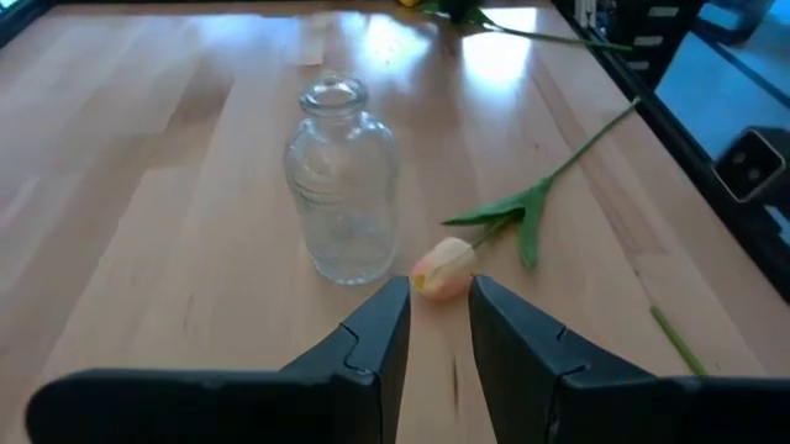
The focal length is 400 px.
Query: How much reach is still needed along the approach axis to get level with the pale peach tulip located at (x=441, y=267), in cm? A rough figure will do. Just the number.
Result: 14
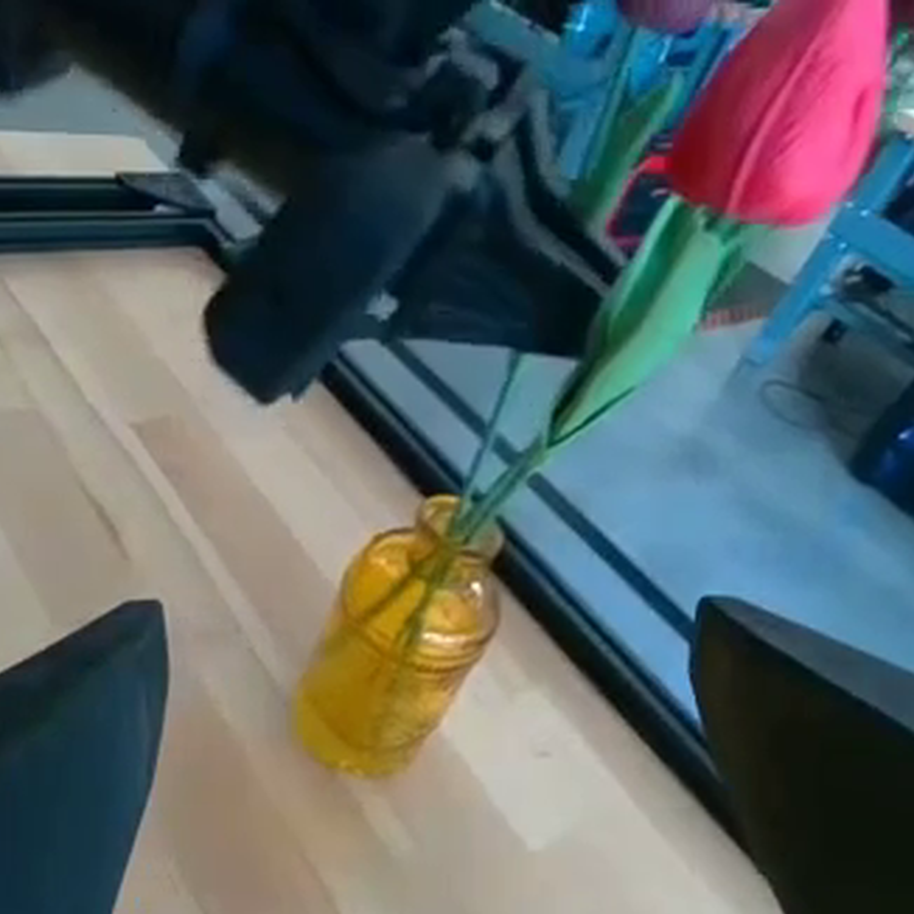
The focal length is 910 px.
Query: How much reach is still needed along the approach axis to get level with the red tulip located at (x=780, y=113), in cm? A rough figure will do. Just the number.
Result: 10
